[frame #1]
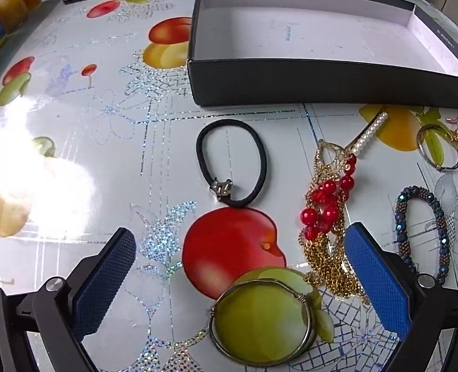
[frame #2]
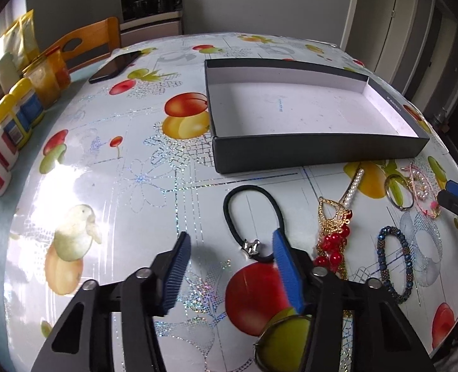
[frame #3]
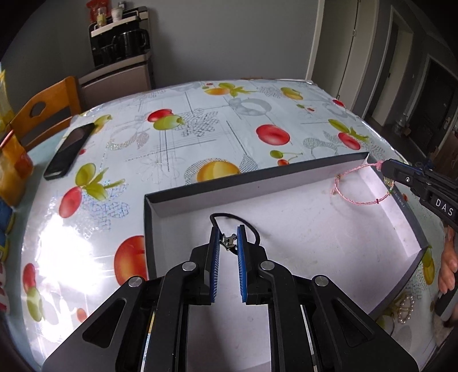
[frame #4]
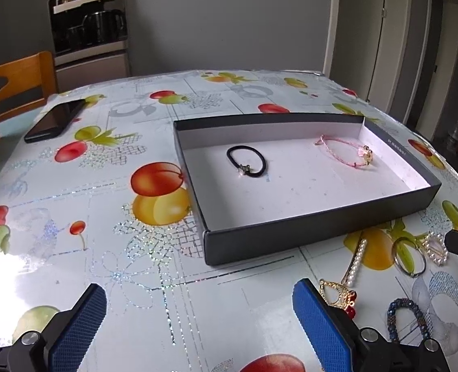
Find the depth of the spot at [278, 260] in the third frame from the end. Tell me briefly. Approximately 0.106 m.
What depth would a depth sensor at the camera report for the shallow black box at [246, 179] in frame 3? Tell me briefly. The camera is 0.165 m from the shallow black box at [246, 179] in frame 3.
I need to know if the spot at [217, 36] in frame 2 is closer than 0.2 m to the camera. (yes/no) No.
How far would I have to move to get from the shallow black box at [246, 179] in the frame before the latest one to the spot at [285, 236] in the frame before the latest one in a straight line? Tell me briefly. Best guess: 0.068 m.
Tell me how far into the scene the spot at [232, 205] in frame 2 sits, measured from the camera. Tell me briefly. I'd estimate 0.148 m.
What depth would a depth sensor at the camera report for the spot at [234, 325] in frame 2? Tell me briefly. Depth: 0.098 m.
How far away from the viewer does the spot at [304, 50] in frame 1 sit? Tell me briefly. Approximately 0.206 m.
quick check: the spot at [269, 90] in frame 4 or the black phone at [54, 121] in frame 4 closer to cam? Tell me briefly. The black phone at [54, 121] in frame 4, it seems.
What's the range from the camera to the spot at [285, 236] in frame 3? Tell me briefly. Its depth is about 0.162 m.
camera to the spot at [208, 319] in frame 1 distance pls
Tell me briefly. Looks like 0.117 m.
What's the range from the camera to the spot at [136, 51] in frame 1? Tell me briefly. 0.214 m or so.
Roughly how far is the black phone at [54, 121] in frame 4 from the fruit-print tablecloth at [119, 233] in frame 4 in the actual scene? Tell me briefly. 0.326 m
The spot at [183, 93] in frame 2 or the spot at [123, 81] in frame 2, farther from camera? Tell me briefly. The spot at [123, 81] in frame 2 is further.
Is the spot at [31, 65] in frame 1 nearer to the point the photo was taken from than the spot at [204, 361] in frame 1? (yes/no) No.
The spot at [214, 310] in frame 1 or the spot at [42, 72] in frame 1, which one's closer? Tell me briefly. Looks like the spot at [214, 310] in frame 1.
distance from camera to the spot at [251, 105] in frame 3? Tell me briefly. Approximately 0.336 m.
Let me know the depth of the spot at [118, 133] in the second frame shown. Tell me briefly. Roughly 0.198 m from the viewpoint.
